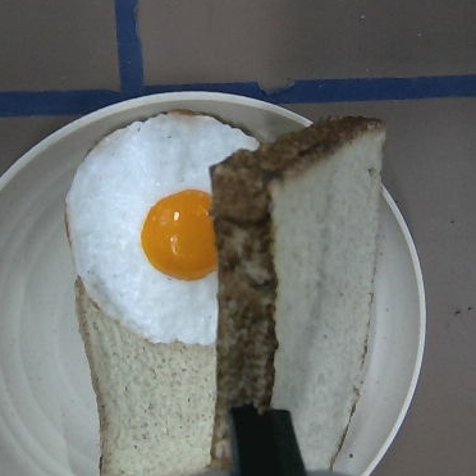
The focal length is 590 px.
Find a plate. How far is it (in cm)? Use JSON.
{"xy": [17, 398], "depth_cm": 24.4}
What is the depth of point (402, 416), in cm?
26.2
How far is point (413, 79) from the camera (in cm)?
27.2
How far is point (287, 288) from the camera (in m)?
0.154
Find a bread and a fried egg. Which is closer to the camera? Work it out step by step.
Bread: pixel (296, 200), depth ≈ 15.0 cm
Fried egg: pixel (137, 202), depth ≈ 22.5 cm
Comparison: 15.0 < 22.5
Closer: bread
